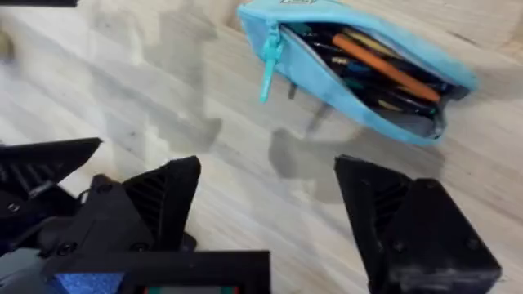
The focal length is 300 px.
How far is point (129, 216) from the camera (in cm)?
14.3
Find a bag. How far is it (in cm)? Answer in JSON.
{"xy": [359, 69], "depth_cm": 29.5}
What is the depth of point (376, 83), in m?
0.294
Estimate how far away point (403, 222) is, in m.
0.105
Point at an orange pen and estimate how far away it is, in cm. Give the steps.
Position in the image: (384, 65)
Edge pixels: (334, 36), (438, 101)
Apparent span = sqrt((438 - 334)^2 + (101 - 36)^2) = 123 px
Physical span ≈ 11.2 cm
Depth = focal length * physical span / apparent span = 300 * 11.2 / 123 = 27.3 cm
